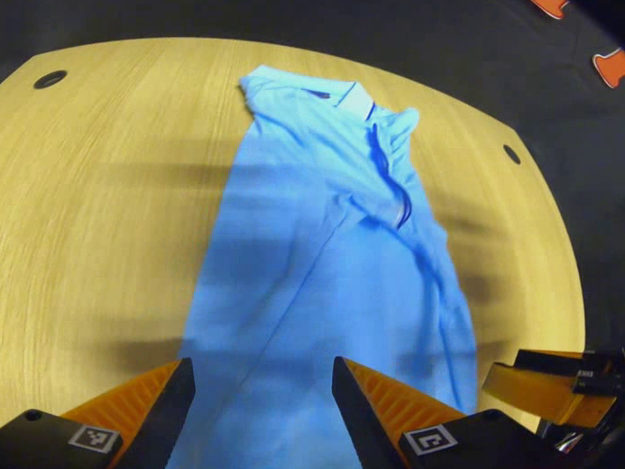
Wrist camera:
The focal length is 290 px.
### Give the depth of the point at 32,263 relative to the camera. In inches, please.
I'd estimate 6.1in.

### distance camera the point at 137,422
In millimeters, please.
The depth is 70mm.

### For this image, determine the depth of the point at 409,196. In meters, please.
Approximately 0.314m.

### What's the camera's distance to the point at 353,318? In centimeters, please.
It's roughly 22.8cm from the lens.

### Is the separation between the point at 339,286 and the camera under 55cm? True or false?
true

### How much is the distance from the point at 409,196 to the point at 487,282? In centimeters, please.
My estimate is 15.6cm.

